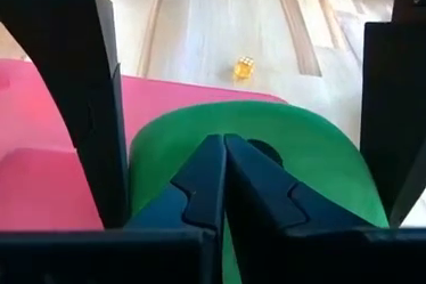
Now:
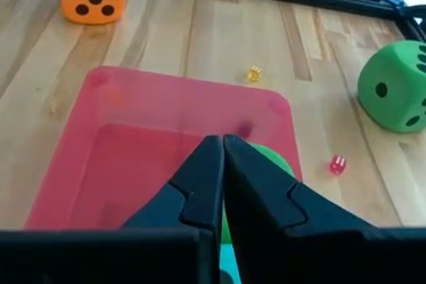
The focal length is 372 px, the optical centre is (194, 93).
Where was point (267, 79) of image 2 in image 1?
[261, 74]
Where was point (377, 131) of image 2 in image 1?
hidden
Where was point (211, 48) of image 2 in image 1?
[185, 33]
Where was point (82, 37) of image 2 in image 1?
hidden
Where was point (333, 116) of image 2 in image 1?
[354, 127]
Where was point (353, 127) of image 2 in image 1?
hidden
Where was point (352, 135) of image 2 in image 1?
hidden
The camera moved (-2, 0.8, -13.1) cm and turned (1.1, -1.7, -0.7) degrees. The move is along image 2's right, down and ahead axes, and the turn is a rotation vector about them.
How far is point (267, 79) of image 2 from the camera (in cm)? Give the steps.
In image 1: (261, 74)
Lens distortion: small
Without the rotation = (261, 74) rotated by (-1.1, 1.7, 0.7) degrees = (273, 82)
Shift in x = 273 − 267 = 6 px, too small to triangulate
Depth by eye ≈ 46.9 cm
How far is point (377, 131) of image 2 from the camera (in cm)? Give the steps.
In image 1: hidden, so can't triangulate
Depth by eye ≈ 42.9 cm
